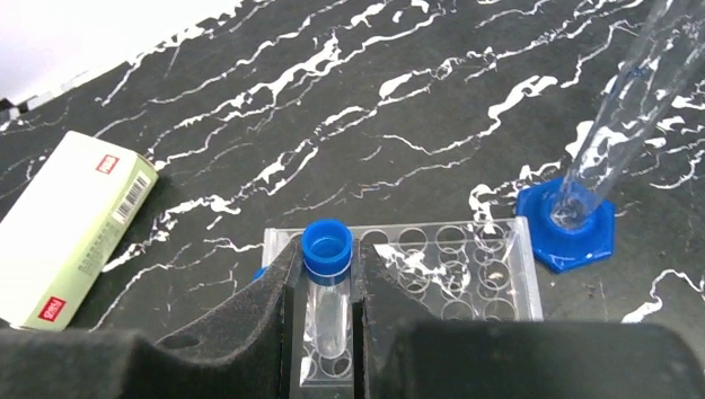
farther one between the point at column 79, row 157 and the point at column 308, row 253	point at column 79, row 157
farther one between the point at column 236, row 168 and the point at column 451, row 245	point at column 236, row 168
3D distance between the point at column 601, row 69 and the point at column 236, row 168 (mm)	246
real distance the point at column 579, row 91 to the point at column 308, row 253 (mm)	255
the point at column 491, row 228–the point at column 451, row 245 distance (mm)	25
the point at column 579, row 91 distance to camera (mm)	309
